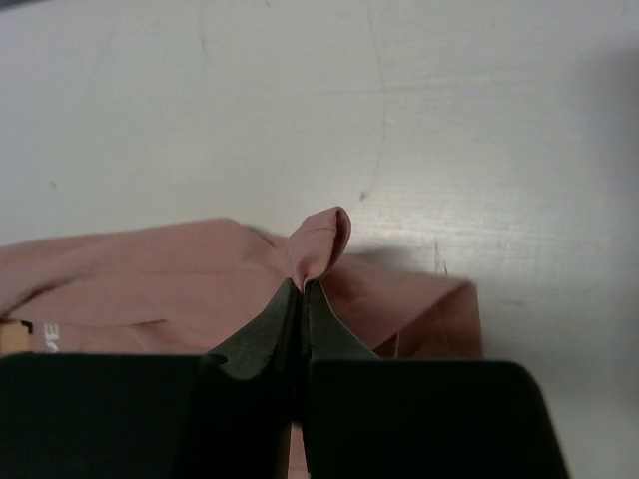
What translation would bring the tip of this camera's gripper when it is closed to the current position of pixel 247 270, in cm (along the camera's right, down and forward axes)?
(-3.8, -0.1, 9.1)

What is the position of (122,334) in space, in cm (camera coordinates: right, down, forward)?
(-13.8, 6.2, 27.1)

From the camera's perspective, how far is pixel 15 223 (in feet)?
1.098

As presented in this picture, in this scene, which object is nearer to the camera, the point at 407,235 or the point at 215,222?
the point at 407,235

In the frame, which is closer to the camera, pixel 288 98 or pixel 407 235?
pixel 407 235

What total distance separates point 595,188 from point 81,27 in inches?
15.47

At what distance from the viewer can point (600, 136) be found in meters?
0.187

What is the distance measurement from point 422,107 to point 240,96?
12.2 centimetres

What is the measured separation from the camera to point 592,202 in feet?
0.610

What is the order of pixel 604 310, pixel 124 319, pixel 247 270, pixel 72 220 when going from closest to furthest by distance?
pixel 604 310
pixel 247 270
pixel 124 319
pixel 72 220

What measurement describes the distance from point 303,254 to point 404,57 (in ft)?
0.471

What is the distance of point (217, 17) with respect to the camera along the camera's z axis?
0.274 m

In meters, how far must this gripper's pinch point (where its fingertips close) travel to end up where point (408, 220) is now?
0.092

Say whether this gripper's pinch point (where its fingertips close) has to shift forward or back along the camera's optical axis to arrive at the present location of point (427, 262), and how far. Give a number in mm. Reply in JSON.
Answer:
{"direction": "forward", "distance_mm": 61}

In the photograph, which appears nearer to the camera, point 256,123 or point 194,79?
point 256,123

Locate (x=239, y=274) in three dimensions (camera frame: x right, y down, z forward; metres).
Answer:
(-0.050, 0.018, 0.243)

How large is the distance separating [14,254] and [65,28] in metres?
0.197

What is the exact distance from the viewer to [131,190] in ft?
0.953

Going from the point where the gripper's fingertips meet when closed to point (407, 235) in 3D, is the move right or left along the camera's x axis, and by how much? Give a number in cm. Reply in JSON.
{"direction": "right", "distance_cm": 5.5}

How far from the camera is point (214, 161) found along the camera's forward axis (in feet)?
0.871

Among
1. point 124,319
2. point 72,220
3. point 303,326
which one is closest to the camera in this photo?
point 303,326

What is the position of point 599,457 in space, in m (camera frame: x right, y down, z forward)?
(0.128, 0.097, 0.178)

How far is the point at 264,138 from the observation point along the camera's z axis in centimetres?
25.3

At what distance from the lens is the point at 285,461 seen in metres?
0.081

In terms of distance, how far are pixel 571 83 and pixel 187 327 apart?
258 millimetres

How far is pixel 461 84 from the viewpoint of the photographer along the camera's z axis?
21.2 centimetres

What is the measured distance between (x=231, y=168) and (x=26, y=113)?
0.226 meters
